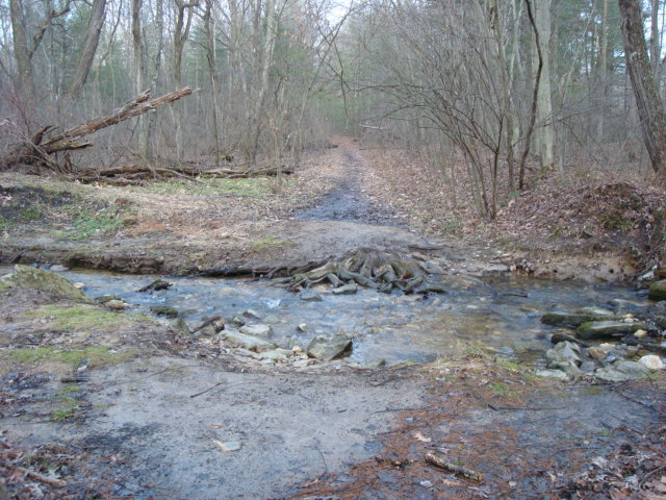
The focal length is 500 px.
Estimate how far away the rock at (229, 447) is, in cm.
321.3
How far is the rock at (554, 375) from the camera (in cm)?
482.4
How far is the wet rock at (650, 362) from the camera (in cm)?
502.7
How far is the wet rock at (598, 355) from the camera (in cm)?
559.4
